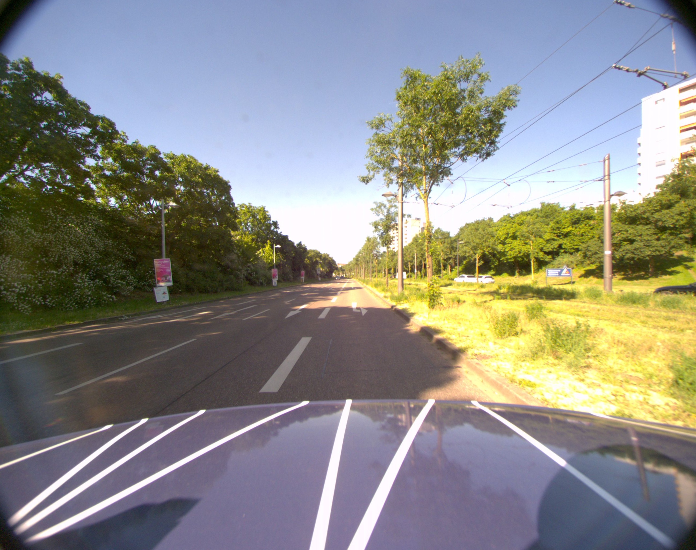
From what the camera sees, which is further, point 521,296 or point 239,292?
point 239,292

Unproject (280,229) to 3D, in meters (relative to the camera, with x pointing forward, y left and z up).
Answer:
(49.62, 14.05, 9.77)

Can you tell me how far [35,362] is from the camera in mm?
5357

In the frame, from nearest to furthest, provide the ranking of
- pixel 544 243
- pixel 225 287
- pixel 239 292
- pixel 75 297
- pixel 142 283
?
1. pixel 75 297
2. pixel 142 283
3. pixel 225 287
4. pixel 239 292
5. pixel 544 243

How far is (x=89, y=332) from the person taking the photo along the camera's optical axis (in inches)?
339

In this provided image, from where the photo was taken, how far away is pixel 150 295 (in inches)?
669

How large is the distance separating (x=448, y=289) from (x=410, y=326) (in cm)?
1661

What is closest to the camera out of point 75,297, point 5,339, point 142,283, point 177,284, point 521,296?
point 5,339

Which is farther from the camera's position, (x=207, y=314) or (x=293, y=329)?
(x=207, y=314)

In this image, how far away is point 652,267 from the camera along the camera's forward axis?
2484cm

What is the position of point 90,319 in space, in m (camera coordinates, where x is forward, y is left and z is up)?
(10.08, 10.66, -1.71)

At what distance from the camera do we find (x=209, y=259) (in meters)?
27.0

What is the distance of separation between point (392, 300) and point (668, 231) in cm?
3096

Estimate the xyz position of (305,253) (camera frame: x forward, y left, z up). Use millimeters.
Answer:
(54713, 9824, 5514)

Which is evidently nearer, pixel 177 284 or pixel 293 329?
pixel 293 329

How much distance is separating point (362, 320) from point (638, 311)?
34.7 feet

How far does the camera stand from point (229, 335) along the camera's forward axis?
744 centimetres

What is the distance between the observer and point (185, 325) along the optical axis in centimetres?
934

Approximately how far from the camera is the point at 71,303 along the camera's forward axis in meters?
11.1

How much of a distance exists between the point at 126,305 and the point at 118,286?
173cm

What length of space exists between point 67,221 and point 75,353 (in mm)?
13537

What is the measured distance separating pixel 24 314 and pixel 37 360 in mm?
7260

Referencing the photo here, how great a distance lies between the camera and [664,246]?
22.4 metres
